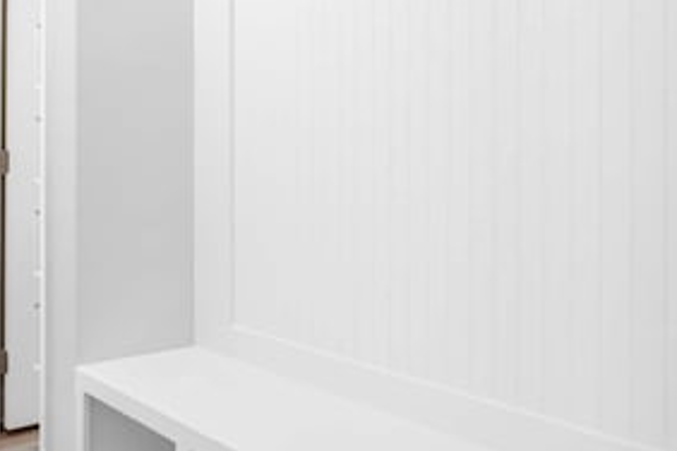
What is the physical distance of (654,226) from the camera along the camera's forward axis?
3.97 ft

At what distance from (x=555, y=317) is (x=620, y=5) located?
51 centimetres

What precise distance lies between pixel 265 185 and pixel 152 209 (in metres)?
0.35

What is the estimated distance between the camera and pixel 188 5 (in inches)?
80.9

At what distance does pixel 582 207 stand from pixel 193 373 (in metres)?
1.04

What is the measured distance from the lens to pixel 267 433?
1.53m

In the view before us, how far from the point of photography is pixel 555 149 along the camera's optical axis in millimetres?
1315

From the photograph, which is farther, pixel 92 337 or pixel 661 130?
pixel 92 337

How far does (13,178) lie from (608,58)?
86.8 inches

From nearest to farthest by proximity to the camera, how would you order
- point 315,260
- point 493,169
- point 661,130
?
point 661,130 → point 493,169 → point 315,260

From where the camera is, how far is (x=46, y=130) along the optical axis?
1966 millimetres

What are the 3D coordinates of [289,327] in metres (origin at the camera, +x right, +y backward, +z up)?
(-0.13, -1.87, -0.24)

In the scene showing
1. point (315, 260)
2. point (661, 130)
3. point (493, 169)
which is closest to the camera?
point (661, 130)

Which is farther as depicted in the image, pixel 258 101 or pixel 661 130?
pixel 258 101

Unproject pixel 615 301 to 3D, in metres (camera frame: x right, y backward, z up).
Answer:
(0.41, -1.26, -0.11)

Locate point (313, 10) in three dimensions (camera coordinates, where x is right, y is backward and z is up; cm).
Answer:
(-6, -174, 50)

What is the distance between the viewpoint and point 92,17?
186 centimetres

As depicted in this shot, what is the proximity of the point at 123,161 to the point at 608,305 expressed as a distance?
4.03ft

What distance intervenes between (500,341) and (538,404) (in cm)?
12

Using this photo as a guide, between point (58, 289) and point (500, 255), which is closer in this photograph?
point (500, 255)

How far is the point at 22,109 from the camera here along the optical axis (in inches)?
107

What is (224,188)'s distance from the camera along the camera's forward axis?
2018mm

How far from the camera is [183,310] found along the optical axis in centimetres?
212
